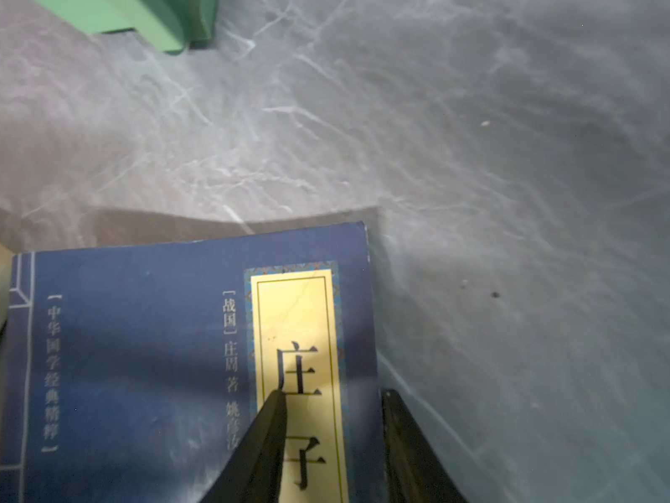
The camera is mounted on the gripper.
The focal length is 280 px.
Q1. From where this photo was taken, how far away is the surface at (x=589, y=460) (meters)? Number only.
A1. 0.088

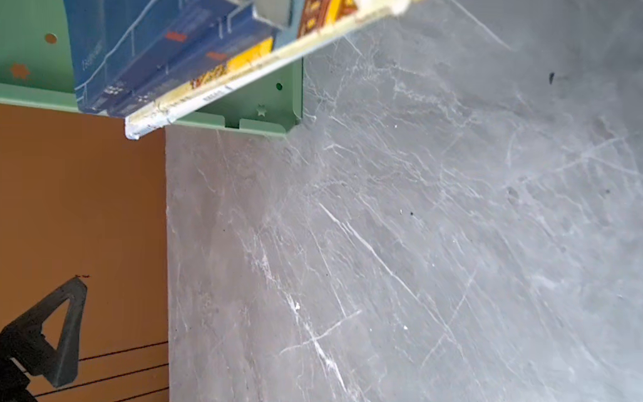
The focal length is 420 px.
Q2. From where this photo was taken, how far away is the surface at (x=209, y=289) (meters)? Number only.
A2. 0.570

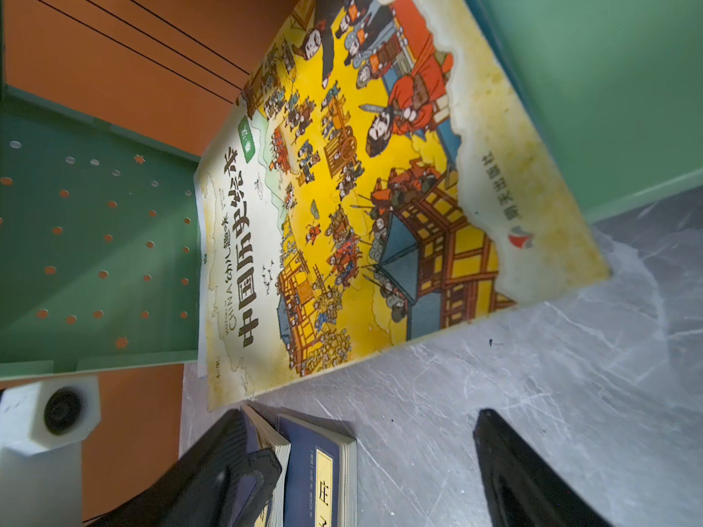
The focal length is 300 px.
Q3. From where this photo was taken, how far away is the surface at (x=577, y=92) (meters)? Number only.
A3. 0.086

